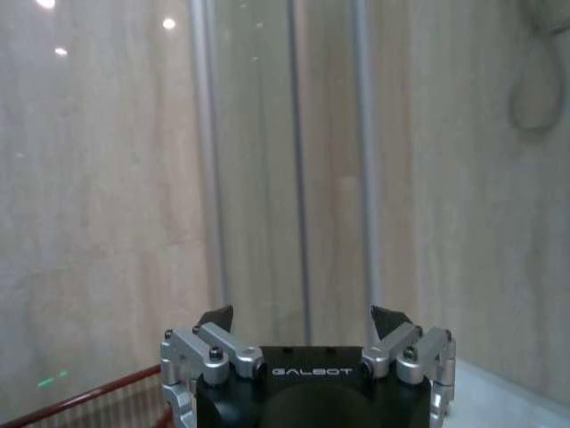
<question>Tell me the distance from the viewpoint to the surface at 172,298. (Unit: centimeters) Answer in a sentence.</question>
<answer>The surface at 172,298 is at a depth of 72 centimeters.</answer>
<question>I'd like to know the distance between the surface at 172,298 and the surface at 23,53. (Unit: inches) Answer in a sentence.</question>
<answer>The surface at 172,298 and the surface at 23,53 are 19 inches apart.</answer>
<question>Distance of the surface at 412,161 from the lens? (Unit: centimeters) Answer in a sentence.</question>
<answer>The range from the camera to the surface at 412,161 is 123 centimeters.</answer>
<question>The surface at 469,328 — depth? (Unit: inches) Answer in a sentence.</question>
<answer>The z-distance from the camera to the surface at 469,328 is 43 inches.</answer>
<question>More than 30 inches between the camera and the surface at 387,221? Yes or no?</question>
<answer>Yes.</answer>
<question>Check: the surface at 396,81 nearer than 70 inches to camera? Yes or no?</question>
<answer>Yes.</answer>
